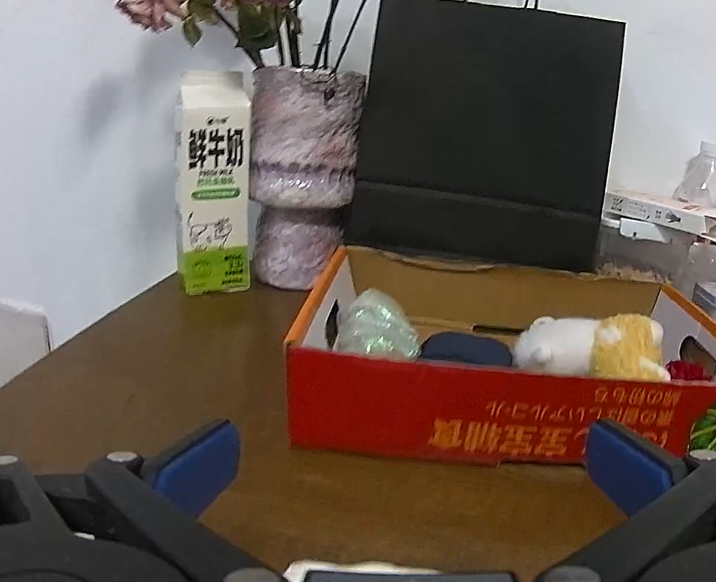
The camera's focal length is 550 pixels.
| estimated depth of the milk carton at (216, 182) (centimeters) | 54.1 |
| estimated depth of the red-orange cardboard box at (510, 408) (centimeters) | 30.1 |
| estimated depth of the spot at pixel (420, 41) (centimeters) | 50.4 |
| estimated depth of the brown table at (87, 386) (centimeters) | 37.5 |
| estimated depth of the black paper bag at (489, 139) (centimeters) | 51.5 |
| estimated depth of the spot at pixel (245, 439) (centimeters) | 33.6 |
